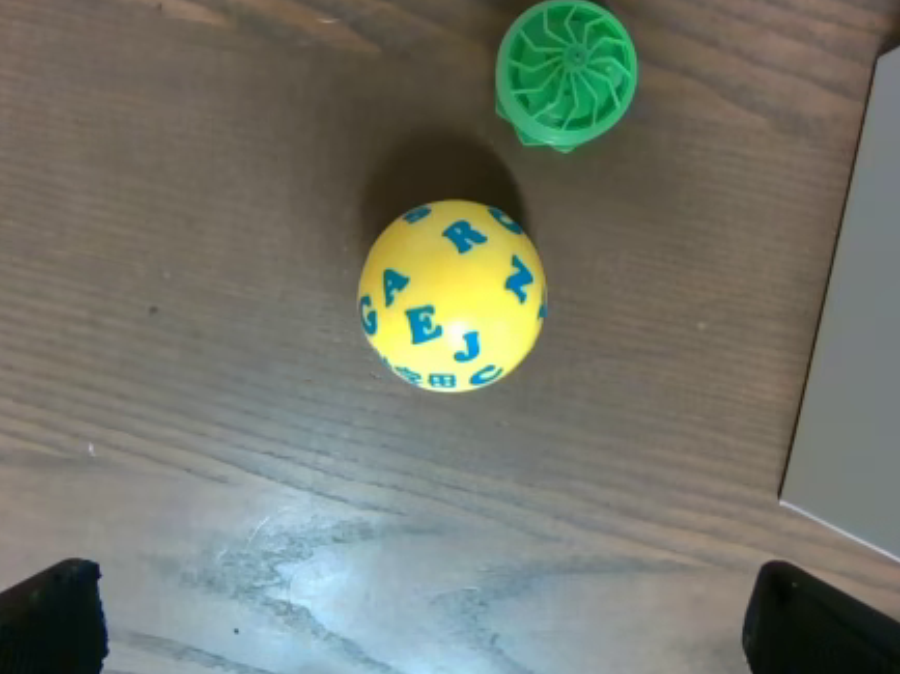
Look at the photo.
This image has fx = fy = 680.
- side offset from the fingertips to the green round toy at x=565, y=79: 5.4 cm right
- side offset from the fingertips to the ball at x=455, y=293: 1.3 cm right
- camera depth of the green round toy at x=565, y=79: 24.3 cm
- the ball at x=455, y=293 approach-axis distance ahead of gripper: 12.5 cm
